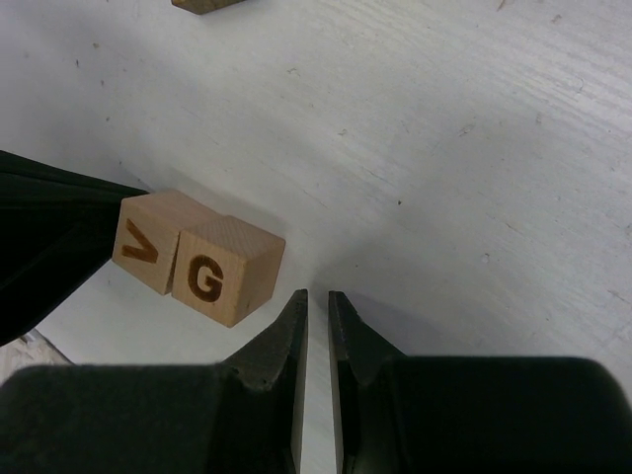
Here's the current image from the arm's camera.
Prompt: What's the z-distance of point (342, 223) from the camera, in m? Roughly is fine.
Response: Roughly 0.14 m

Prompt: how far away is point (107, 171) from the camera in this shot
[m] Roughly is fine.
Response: Roughly 0.19 m

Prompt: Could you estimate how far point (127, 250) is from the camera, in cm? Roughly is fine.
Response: Roughly 15 cm

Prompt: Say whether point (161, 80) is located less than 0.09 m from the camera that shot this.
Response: No

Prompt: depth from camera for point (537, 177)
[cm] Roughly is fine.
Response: Roughly 12 cm

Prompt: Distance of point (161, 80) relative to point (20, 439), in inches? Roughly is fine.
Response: Roughly 6 in

